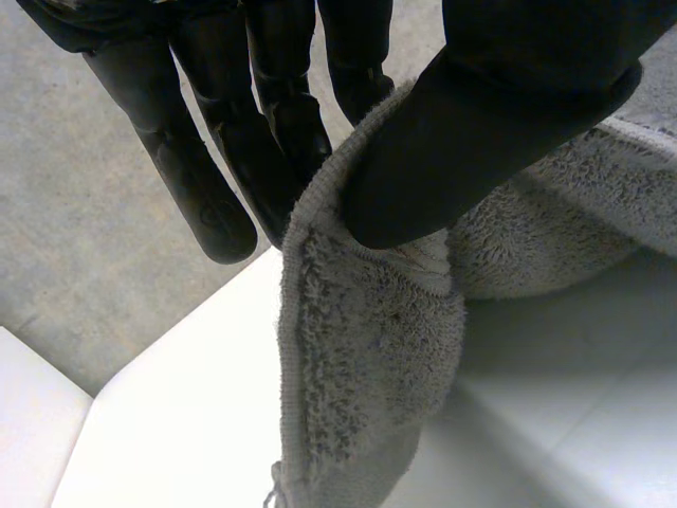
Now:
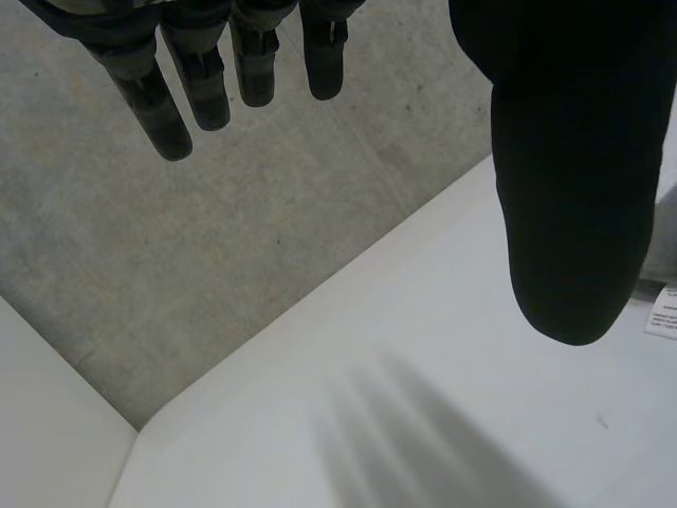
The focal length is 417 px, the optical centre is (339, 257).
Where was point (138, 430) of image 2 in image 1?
[93, 396]
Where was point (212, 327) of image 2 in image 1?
[167, 285]
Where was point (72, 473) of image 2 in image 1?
[18, 443]
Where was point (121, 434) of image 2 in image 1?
[74, 400]
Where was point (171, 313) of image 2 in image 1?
[122, 272]
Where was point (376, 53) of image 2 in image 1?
out of view
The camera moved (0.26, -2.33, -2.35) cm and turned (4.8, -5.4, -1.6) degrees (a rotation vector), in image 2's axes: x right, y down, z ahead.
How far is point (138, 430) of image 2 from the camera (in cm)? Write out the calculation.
Same point in image 1: (93, 396)
Lens distortion: small
Without the rotation = (93, 396) rotated by (-4.8, 5.4, 1.6) degrees = (133, 422)
Disparity in y = 422 - 430 = -8 px, too small to triangulate
Depth by eye ≈ 65.3 cm
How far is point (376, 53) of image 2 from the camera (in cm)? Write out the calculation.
Same point in image 1: out of view, so can't triangulate
Depth by eye ≈ 67.0 cm
